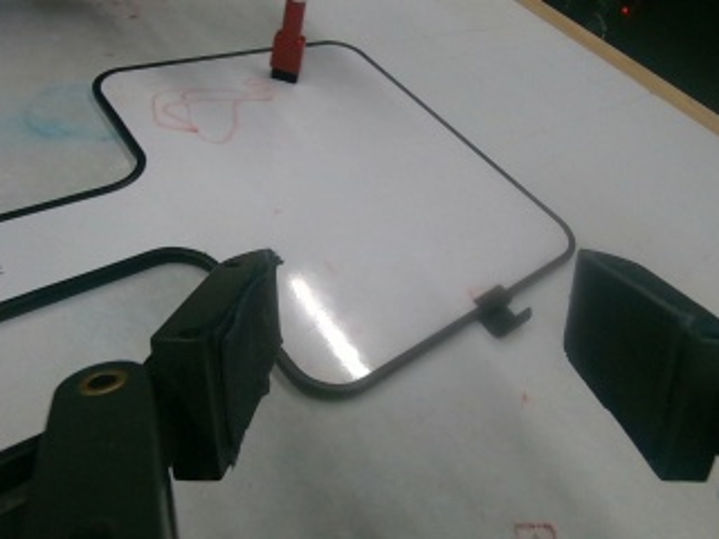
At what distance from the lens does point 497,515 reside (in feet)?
0.482

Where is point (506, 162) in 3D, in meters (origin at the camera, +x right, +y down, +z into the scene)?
(0.084, -0.061, 0.273)

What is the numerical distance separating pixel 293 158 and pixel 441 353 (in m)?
0.115

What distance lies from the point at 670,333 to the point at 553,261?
0.157m

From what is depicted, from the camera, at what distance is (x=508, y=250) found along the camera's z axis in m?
0.220

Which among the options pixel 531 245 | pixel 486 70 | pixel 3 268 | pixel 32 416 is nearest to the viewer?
pixel 32 416

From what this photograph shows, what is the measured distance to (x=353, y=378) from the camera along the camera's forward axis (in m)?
0.164

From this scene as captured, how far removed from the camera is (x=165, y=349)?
0.225ft

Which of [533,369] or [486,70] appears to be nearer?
[533,369]

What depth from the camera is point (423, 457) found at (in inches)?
6.07

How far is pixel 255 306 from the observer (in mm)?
86

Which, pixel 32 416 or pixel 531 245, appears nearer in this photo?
pixel 32 416

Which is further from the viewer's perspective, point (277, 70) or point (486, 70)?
point (486, 70)

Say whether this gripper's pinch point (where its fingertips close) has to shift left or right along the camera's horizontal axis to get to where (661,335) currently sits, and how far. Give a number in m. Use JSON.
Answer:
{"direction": "right", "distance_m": 0.032}

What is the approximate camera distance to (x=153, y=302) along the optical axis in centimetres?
17.2

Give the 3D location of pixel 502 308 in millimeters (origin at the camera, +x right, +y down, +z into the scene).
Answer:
(58, 16, 195)

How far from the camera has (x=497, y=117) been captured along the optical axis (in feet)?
0.995

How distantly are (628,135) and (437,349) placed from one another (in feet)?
0.803

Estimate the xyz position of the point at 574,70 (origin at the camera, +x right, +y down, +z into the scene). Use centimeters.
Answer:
(17.0, -15.8, 37.6)

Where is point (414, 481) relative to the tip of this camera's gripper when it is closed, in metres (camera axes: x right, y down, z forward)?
(0.002, 0.059, 0.037)

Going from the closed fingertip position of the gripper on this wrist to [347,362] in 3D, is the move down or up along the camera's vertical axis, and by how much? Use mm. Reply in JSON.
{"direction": "down", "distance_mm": 25}

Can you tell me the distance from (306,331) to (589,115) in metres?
0.274

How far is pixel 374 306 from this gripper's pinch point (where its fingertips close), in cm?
7.4

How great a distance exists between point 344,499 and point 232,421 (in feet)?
0.265

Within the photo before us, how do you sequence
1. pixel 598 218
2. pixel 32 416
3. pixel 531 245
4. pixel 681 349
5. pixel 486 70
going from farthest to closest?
1. pixel 486 70
2. pixel 598 218
3. pixel 531 245
4. pixel 32 416
5. pixel 681 349

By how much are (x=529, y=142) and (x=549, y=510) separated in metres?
0.214

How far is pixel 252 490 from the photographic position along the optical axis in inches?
5.48
